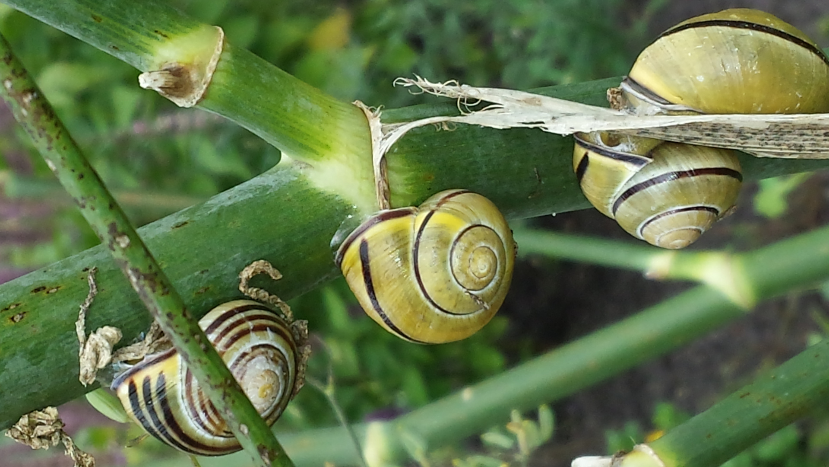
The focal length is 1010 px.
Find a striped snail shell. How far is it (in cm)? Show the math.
Pixel: (248, 363)
Endpoints: (135, 421), (306, 330)
Apparent size = sqrt((306 - 135)^2 + (421 - 330)^2) = 194 px
Actual size: about 2.2 cm
Distance = focal length * actual size / apparent size = 1010 * 2.2 / 194 = 11.5 cm
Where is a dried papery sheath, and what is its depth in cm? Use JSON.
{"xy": [186, 66], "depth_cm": 10.5}
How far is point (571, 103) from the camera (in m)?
0.11
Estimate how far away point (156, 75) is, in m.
0.10
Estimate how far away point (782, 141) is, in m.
0.11
